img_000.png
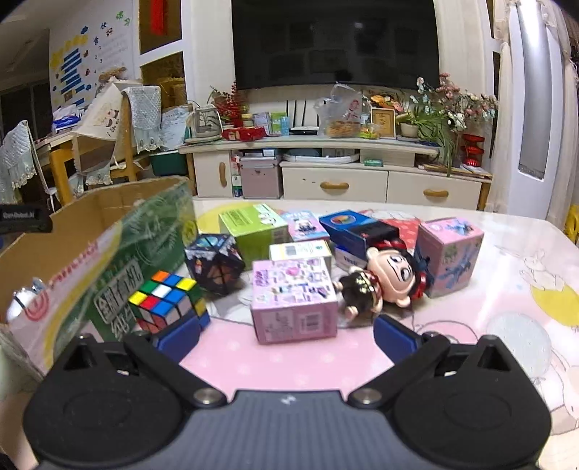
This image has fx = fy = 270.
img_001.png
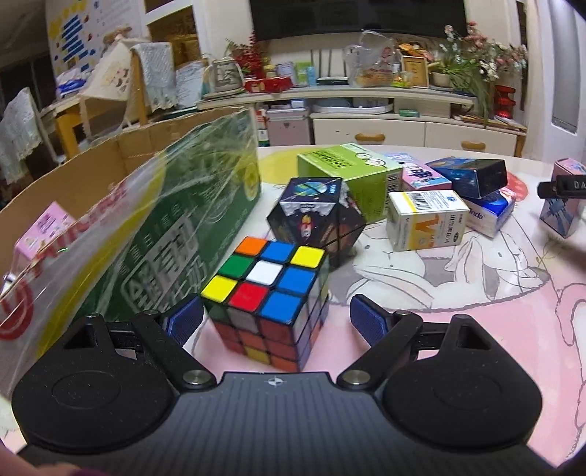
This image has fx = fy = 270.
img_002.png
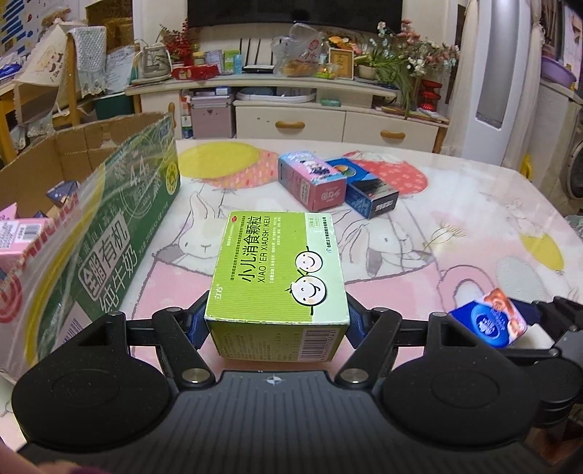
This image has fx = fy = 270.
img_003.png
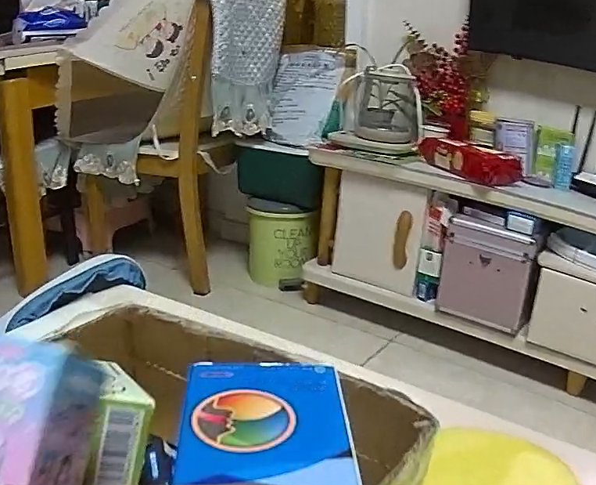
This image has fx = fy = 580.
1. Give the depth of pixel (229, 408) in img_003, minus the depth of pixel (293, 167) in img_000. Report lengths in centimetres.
-109
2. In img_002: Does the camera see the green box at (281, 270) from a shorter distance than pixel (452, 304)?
Yes
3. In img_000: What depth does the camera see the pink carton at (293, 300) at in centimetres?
20
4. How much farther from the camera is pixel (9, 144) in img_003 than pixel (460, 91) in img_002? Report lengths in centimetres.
39
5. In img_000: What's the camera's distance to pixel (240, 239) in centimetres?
28
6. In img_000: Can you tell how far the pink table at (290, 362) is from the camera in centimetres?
20
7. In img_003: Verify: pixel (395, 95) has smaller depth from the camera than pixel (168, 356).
No
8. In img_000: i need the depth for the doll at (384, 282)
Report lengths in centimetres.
22
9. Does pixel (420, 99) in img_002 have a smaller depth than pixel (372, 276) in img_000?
No
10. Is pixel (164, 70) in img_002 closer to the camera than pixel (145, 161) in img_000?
Yes
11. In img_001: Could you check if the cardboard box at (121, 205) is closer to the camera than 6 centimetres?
No
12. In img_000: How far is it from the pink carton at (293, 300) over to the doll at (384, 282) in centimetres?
8
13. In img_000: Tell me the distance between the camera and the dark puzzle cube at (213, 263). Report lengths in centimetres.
25
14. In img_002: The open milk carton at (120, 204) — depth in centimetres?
18
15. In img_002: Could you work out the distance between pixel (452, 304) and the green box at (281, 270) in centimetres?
17
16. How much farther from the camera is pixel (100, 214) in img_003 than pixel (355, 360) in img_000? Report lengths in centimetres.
149
